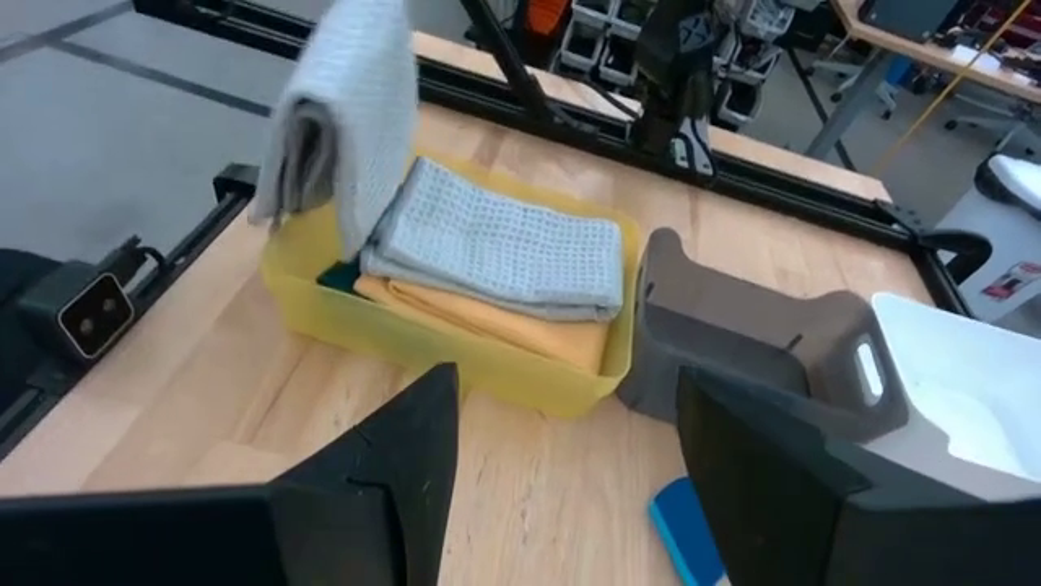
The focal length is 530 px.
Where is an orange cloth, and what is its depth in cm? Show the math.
Position in the image: (565, 341)
Edges: (362, 295), (602, 348)
Size in the image = √((602 − 362)² + (348 − 295)²) = 246 px
Real size ≈ 17.8 cm
Distance = focal length × real size ÷ size in the image = 530 × 17.8 ÷ 246 = 38.3 cm
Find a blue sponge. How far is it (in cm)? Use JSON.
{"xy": [677, 515], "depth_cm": 33.9}
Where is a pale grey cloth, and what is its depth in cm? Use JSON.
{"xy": [472, 243], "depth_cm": 40.4}
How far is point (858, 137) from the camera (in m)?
3.123
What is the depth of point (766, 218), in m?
0.645
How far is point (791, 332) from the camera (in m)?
0.476
